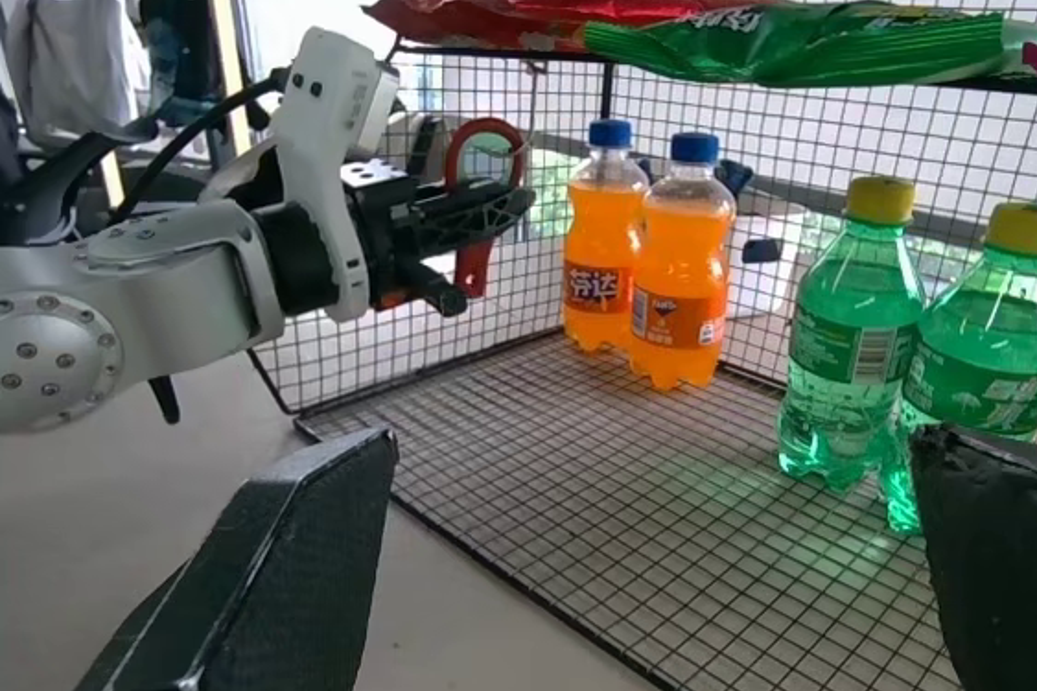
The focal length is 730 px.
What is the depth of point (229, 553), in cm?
6.6
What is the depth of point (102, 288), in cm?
24.9
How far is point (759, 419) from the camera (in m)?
0.439
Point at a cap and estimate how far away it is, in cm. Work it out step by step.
Location: (877, 199)
Opposite edges: (849, 195), (912, 205)
Apparent span = √((912 - 849)² + (205 - 195)²) = 64 px
Actual span ≈ 2.7 cm
Depth = focal length × actual span / apparent span = 730 × 2.7 / 64 = 30.8 cm
